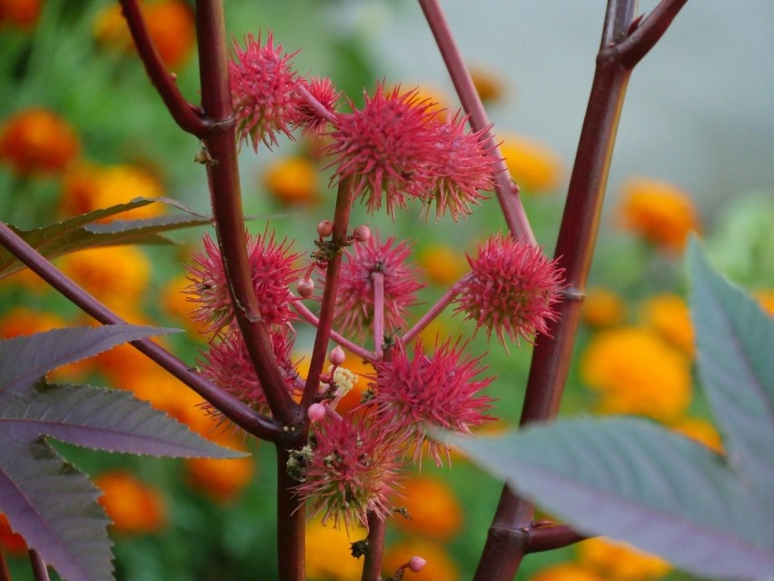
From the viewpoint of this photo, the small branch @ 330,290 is 35.5 cm away.
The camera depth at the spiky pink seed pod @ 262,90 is 34.7 cm.
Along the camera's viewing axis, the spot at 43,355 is 36.7 cm out.
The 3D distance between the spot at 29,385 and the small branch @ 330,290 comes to 8.0 cm.
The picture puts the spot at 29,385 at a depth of 36.4 cm.
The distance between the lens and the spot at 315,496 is 36.3 cm.
